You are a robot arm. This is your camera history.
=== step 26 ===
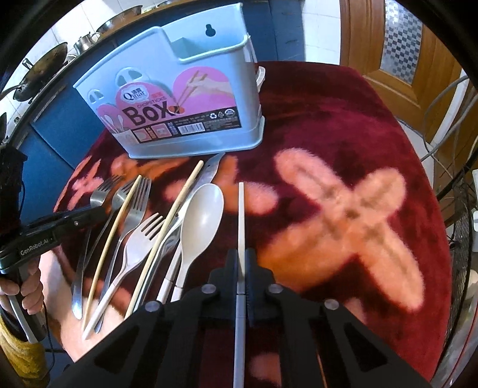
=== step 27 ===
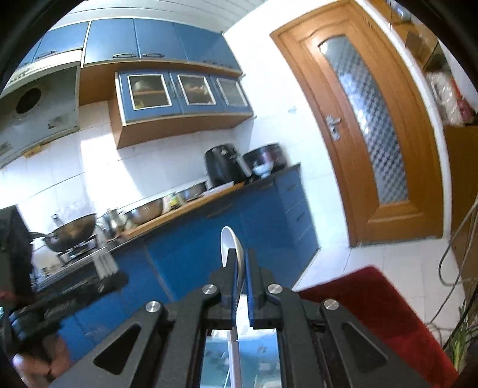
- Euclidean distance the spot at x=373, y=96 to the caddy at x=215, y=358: 58.2 inches
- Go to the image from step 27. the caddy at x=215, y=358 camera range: 6.6 inches
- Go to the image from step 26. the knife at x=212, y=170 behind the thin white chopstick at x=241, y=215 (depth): 1.1 inches
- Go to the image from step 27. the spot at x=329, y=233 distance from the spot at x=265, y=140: 38.7 inches
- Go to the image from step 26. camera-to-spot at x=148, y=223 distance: 5.8 inches
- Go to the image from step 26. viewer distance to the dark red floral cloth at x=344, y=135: 6.6 inches
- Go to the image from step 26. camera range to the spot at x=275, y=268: 4.5 inches
